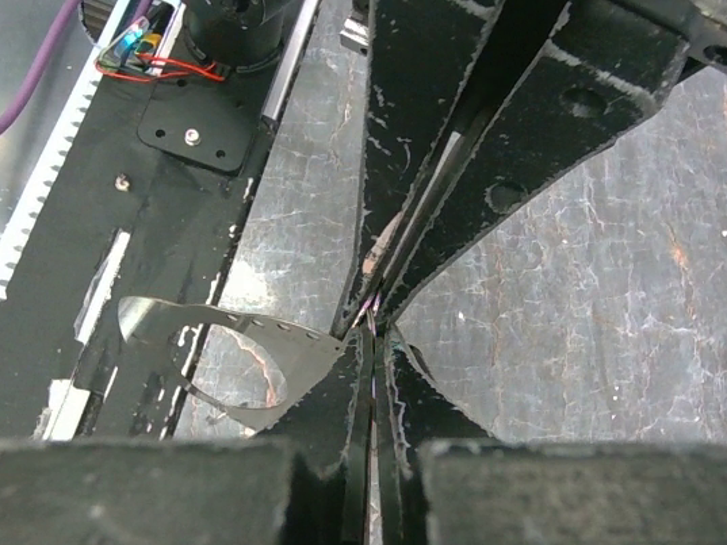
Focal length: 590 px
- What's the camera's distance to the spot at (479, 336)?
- Somewhere near 410 mm.
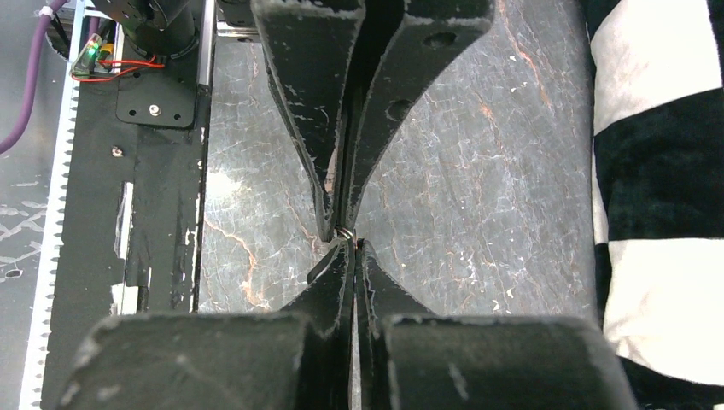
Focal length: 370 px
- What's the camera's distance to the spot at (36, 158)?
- Somewhere near 333 mm.
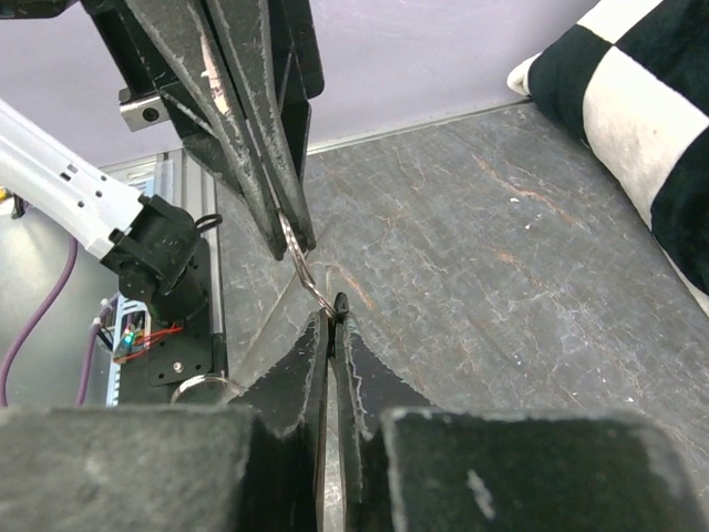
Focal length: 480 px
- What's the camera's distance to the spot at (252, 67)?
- Somewhere near 129 mm.
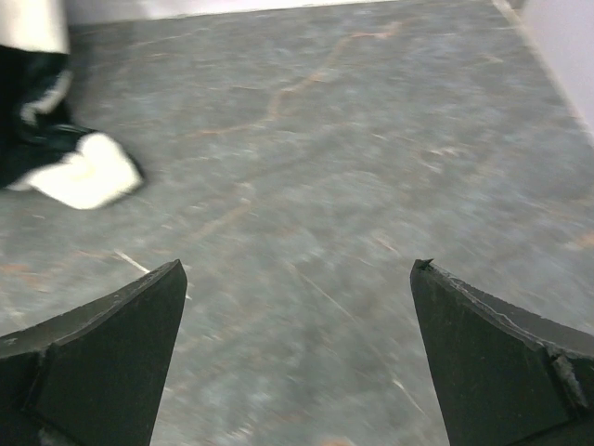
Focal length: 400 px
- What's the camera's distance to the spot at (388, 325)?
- Somewhere near 263 mm.
